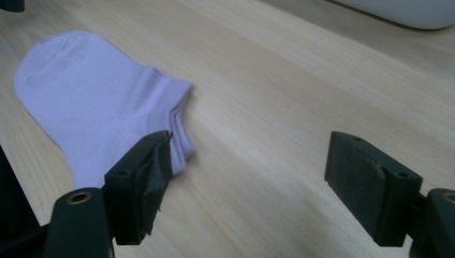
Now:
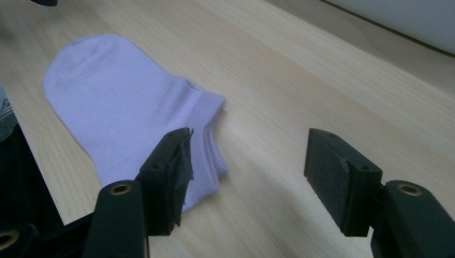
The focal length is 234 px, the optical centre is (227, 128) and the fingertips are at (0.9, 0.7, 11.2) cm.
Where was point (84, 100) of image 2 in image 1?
[54, 95]
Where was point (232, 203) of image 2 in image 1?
[201, 182]
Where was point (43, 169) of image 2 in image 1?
[14, 165]
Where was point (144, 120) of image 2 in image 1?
[113, 110]
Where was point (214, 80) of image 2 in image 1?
[182, 67]
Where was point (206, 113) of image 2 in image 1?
[173, 97]
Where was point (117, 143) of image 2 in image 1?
[87, 133]
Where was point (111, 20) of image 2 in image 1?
[82, 18]
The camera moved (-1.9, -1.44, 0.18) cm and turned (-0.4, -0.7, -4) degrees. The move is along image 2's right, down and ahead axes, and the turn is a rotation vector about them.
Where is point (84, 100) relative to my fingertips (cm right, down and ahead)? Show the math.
Match in image 1: (54, 95)
Lens distortion: small
Without the rotation = (54, 95) rotated by (0.4, 0.7, 4) degrees = (61, 82)
Disparity in x = 61 - 84 = -23 px
Pixels from centre = 61 - 227 = -166 px
Depth = (focal length × move right - pixels from centre × move ahead) / disparity = (234 × (-1.9) - (-166) × 0.18) / (-23) = (-444.6 - (-29.88)) / (-23) = -414.72 / (-23) = 18.0 cm
Right of the camera = (x - centre x) × depth / focal length = (84 - 227) × 18.0 / 234 = -11.0 cm
Down from the camera = (y - centre y) × depth / focal length = (100 - 128) × 18.0 / 234 = -2.2 cm
Offset = (right, down, depth) - fingertips = (-11.0, -2.2, 18.0) - (0.9, 0.7, 11.2) = (-11.9, -2.9, 6.8) cm
Between the fingers? no
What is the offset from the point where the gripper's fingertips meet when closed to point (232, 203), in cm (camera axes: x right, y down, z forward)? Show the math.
Match in image 1: (201, 182)
Lens distortion: small
Without the rotation = (201, 182) rotated by (0.4, 0.7, 4) degrees = (200, 178)
Disparity in x = 200 - 232 = -32 px
Pixels from centre = 200 - 227 = -27 px
Depth = (focal length × move right - pixels from centre × move ahead) / disparity = (234 × (-1.9) - (-27) × 0.18) / (-32) = (-444.6 - (-4.86)) / (-32) = -439.74 / (-32) = 13.7 cm
Right of the camera = (x - centre x) × depth / focal length = (232 - 227) × 13.7 / 234 = 0.3 cm
Down from the camera = (y - centre y) × depth / focal length = (203 - 128) × 13.7 / 234 = 4.4 cm
Offset = (right, down, depth) - fingertips = (0.3, 4.4, 13.7) - (0.9, 0.7, 11.2) = (-0.6, 3.7, 2.5) cm
Between the fingers? no
